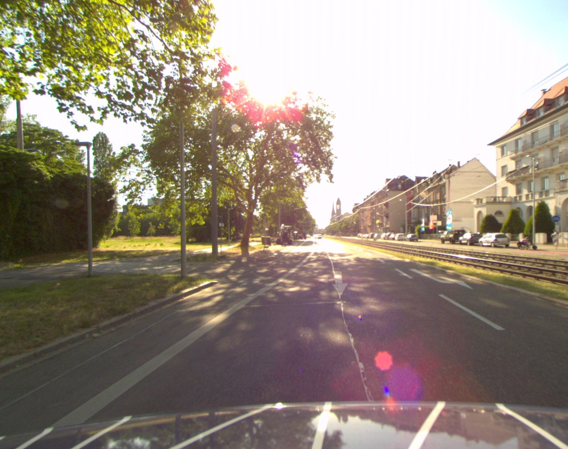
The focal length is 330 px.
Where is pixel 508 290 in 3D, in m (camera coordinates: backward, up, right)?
(-7.79, -1.68, 5.78)

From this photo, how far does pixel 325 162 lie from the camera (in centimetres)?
3412

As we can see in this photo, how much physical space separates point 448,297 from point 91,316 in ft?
26.0

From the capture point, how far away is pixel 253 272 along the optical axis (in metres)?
16.5

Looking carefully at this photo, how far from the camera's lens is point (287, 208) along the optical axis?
7681 centimetres

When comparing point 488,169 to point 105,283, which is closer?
point 105,283

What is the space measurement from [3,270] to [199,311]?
469 inches

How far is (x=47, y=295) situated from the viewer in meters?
9.77

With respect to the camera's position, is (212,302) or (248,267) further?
(248,267)

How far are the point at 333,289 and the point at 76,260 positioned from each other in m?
16.6

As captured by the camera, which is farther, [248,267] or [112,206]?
[112,206]

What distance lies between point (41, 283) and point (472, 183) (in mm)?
78195

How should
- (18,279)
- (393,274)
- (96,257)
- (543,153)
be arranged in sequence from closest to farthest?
(393,274) < (18,279) < (96,257) < (543,153)

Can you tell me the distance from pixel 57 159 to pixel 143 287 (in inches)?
2097

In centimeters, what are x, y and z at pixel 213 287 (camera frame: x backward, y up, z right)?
(-1208, -221, -235)

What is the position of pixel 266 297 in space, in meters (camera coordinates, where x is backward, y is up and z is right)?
(-9.44, -2.05, -0.39)

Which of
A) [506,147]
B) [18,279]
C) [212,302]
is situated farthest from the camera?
[506,147]

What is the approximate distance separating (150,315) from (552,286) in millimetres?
10795

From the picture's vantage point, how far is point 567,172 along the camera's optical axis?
3539cm

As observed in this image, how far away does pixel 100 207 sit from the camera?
2679 cm

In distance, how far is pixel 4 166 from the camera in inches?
771

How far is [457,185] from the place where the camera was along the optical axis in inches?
2790

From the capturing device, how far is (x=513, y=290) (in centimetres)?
769
